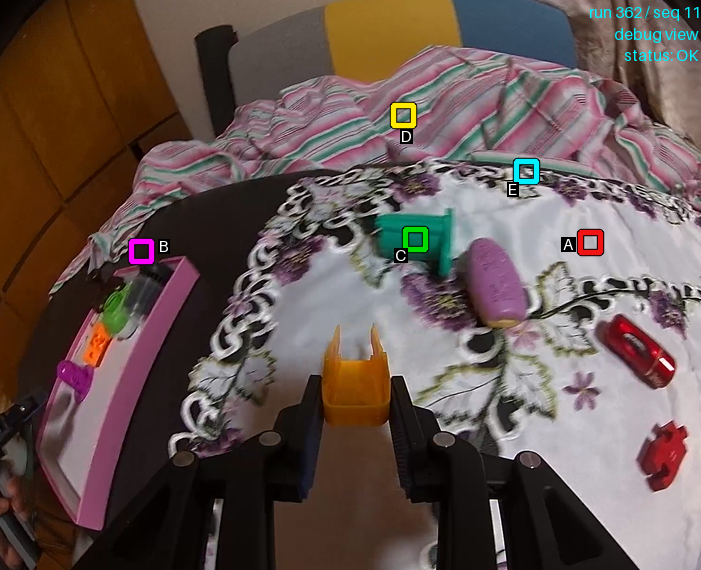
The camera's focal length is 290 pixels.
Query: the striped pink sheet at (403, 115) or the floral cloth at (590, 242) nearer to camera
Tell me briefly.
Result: The floral cloth.
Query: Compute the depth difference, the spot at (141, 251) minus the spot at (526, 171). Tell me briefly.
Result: Depth difference is 10.8cm.
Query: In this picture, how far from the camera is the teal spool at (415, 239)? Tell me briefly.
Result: It's roughly 21.1cm from the lens.
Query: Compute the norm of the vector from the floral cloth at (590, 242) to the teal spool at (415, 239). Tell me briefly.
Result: I get 18.7cm.
